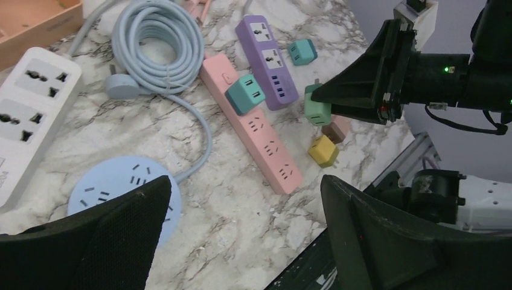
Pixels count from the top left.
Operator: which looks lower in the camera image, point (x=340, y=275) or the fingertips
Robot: Point (x=340, y=275)
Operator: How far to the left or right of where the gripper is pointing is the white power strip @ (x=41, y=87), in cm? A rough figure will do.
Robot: Left 20 centimetres
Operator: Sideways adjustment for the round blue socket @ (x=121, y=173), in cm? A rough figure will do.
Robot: Left 14 centimetres
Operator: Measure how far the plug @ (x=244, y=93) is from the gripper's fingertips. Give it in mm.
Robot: 209 millimetres
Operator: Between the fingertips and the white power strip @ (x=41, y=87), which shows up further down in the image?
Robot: The fingertips
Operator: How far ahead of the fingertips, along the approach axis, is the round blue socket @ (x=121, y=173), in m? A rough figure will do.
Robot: 0.08 metres
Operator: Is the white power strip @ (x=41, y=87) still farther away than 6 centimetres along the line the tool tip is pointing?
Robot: Yes
